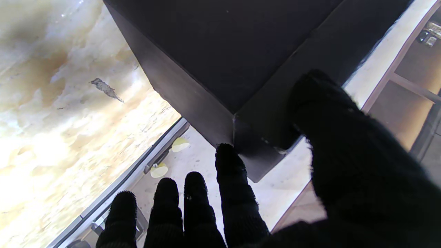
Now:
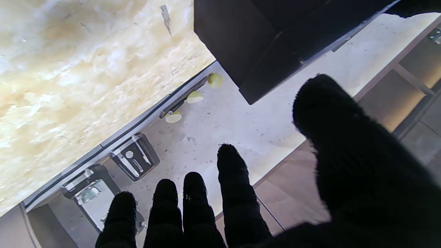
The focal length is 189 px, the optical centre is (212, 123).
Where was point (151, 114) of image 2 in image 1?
[134, 171]
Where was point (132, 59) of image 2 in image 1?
[77, 140]
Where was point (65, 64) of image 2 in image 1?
out of view
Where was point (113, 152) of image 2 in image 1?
[95, 222]
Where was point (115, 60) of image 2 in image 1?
[50, 149]
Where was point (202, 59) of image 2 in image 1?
hidden
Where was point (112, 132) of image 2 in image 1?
[86, 204]
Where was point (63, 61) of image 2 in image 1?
out of view
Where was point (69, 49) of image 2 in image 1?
out of view
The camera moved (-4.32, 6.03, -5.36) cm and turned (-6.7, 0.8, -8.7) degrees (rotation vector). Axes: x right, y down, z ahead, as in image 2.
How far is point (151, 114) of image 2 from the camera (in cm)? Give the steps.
Match in image 1: (134, 171)
Lens distortion: small
With the camera's turn undone = (134, 171) rotated by (6.7, -0.8, 8.7) degrees = (128, 136)
Parallax in x = 128 - 151 = -23 px
Pixels from centre = 128 - 212 = -84 px
Depth = (focal length * move right - pixels from centre * move ahead) / parallax = (189 * (-4.32) - (-84) * (-5.36)) / (-23) = (-816.48 - 450.24) / (-23) = -1266.72 / (-23) = 55.1 cm
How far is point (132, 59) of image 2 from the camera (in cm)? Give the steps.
Match in image 1: (77, 140)
Lens distortion: small
With the camera's turn undone = (77, 140) rotated by (6.7, -0.8, 8.7) degrees = (73, 97)
Parallax in x = 73 - 132 = -59 px
Pixels from centre = 73 - 212 = -139 px
Depth = (focal length * move right - pixels from centre * move ahead) / parallax = (189 * (-4.32) - (-139) * (-5.36)) / (-59) = (-816.48 - 745.04) / (-59) = -1561.52 / (-59) = 26.5 cm
